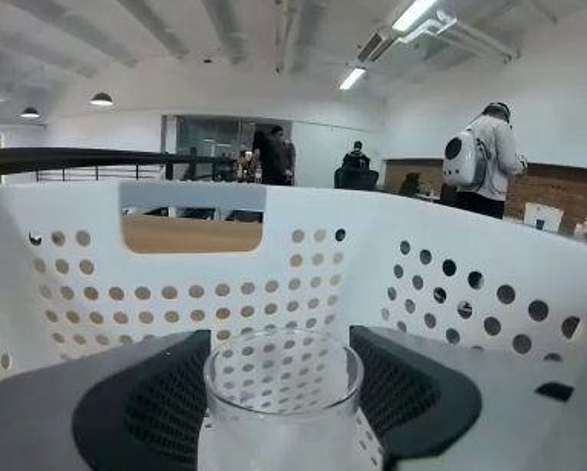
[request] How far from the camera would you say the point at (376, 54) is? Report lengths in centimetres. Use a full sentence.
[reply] The point at (376, 54) is at a depth of 278.8 cm.
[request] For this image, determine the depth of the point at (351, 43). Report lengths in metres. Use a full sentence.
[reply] The camera is separated from the point at (351, 43) by 3.519 m.
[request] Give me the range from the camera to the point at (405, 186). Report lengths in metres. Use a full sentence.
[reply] Measured from the camera, the point at (405, 186) is 3.790 m away.
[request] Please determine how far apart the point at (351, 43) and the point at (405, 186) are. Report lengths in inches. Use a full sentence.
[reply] The direct distance between the point at (351, 43) and the point at (405, 186) works out to 115.5 in.
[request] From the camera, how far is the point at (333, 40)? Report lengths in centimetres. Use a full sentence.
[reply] In this image, the depth of the point at (333, 40) is roughly 352.2 cm.
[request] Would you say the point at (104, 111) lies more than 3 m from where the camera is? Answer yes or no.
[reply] yes
